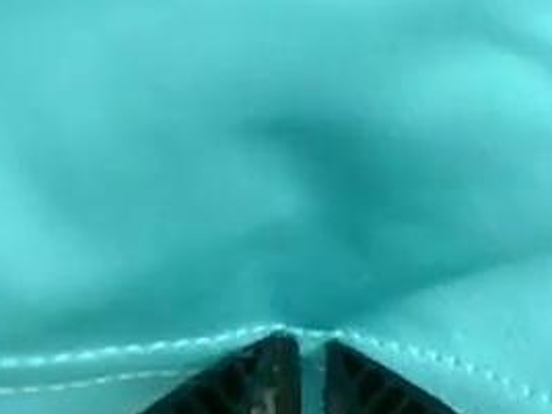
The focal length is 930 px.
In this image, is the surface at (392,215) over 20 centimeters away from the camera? no
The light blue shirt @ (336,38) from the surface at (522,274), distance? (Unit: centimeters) About 3.8 centimeters apart.
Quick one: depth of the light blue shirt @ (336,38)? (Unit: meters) Roughly 0.111 meters from the viewpoint.
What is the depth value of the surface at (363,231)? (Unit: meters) Approximately 0.121 meters.
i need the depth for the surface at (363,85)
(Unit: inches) The surface at (363,85) sits about 4.4 inches away.
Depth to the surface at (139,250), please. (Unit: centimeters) Roughly 12.7 centimeters from the viewpoint.
